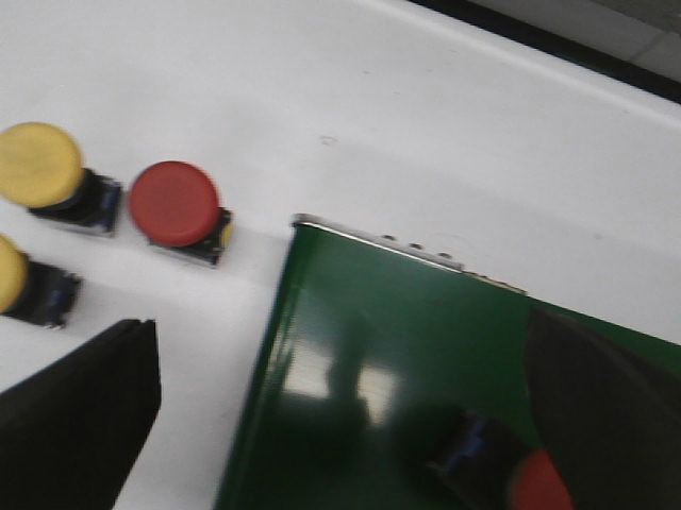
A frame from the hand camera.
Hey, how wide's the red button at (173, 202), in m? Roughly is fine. 0.04 meters.
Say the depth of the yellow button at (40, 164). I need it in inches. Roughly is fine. 9 inches.
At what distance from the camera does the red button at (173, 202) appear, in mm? 229 millimeters.
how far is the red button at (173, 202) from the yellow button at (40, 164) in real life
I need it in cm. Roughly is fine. 6 centimeters.
